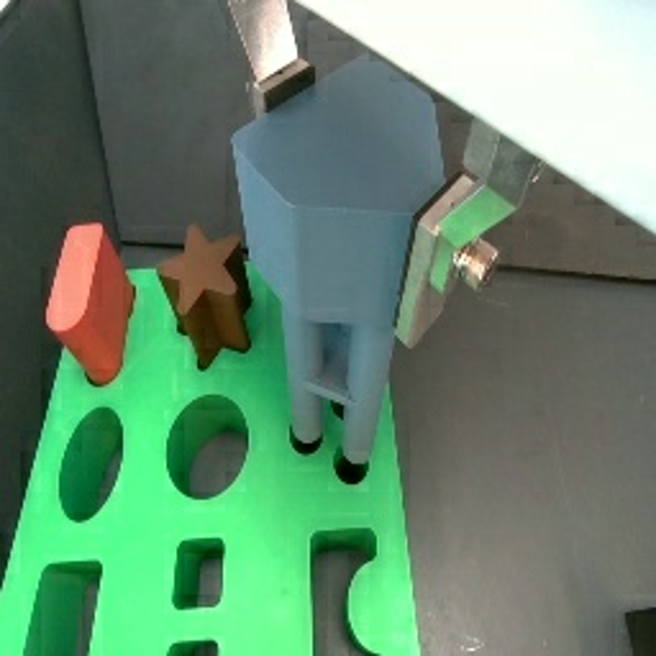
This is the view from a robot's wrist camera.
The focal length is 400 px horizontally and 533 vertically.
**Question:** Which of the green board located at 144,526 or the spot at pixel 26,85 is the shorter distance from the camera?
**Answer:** the green board located at 144,526

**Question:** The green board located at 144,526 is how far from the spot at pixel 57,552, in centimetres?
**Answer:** about 5.0 centimetres

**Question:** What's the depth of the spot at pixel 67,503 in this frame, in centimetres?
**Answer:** about 25.2 centimetres

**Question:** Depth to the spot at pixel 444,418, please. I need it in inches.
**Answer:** about 12.4 inches

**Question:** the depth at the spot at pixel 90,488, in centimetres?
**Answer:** about 28.2 centimetres

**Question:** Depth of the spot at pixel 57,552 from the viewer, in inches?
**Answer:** about 9.1 inches

